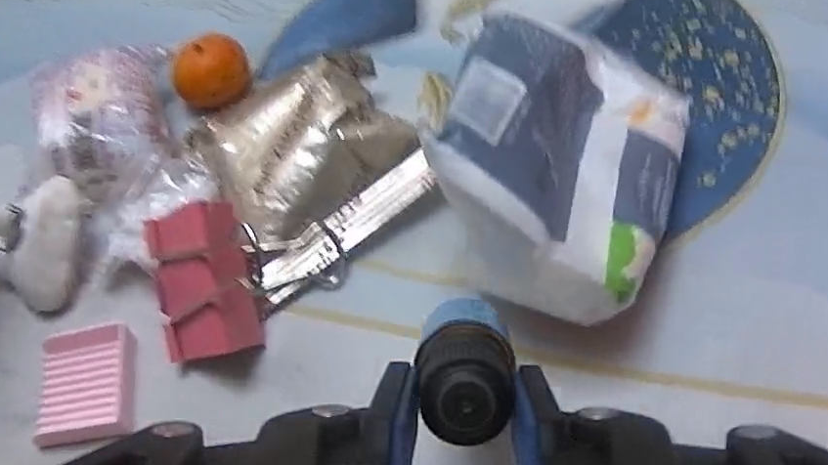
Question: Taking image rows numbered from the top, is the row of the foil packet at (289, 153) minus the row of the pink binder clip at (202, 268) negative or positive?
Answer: negative

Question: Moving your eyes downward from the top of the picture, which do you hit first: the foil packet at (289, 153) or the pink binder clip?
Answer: the foil packet

